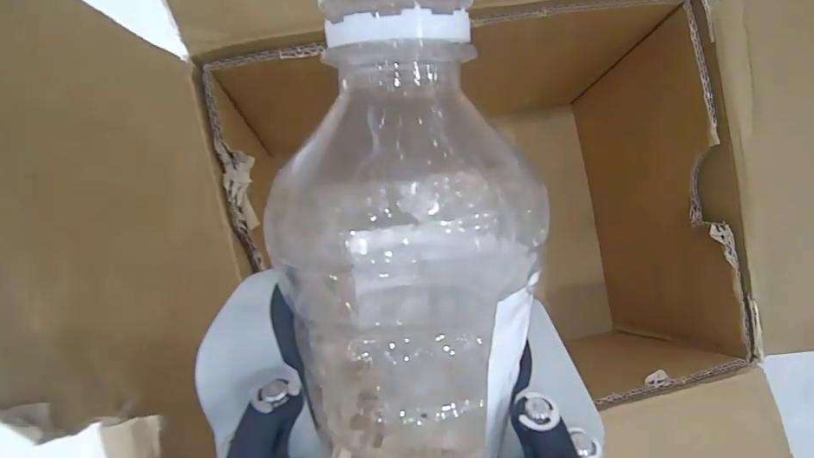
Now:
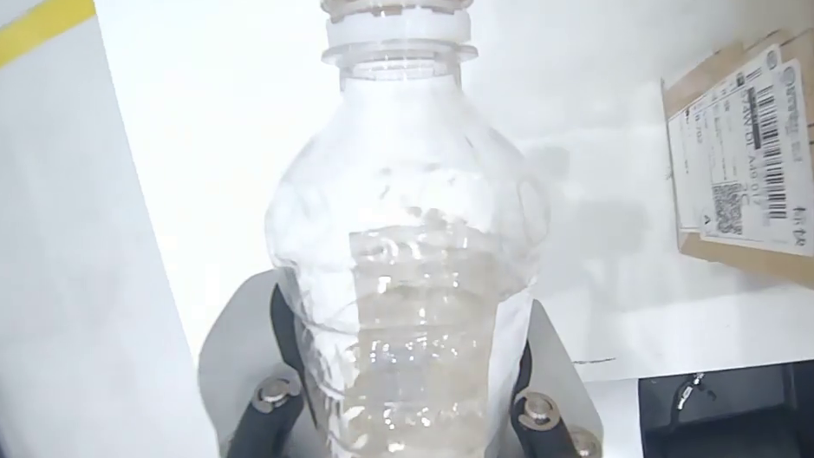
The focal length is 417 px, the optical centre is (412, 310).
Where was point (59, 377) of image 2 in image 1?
out of view
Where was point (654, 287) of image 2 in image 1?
hidden
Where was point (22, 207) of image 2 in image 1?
out of view
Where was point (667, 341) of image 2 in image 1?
out of view
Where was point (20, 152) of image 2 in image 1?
out of view
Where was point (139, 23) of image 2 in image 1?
out of view
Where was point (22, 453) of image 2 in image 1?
out of view
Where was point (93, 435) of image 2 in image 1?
out of view
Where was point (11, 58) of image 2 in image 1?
out of view
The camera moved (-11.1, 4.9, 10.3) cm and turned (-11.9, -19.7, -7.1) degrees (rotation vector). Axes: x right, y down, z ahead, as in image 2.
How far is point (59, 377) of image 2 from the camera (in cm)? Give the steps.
Match in image 1: out of view, so can't triangulate
Estimated depth ≈ 126.9 cm
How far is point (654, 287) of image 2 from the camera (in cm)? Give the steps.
Match in image 1: hidden, so can't triangulate
Estimated depth ≈ 30.1 cm
